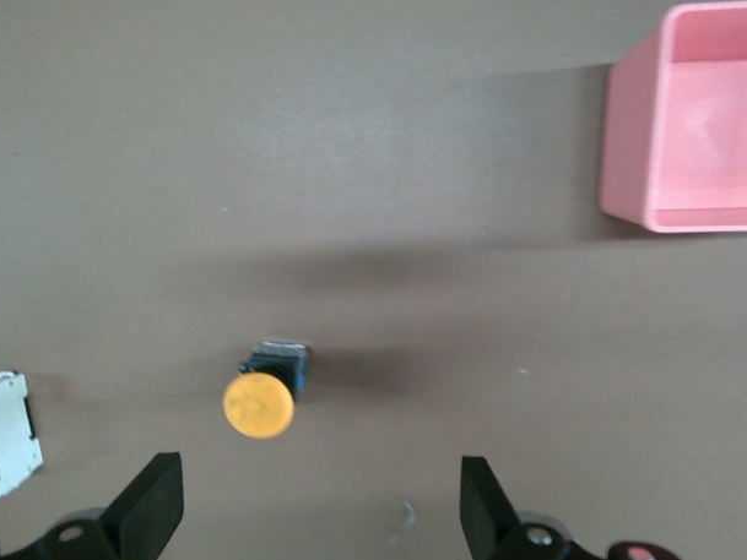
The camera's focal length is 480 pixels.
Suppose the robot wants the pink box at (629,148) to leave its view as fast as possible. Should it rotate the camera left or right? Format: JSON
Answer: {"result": "left"}
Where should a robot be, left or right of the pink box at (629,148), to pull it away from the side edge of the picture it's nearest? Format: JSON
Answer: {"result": "left"}
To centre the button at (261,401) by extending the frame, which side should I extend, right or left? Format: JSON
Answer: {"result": "left"}
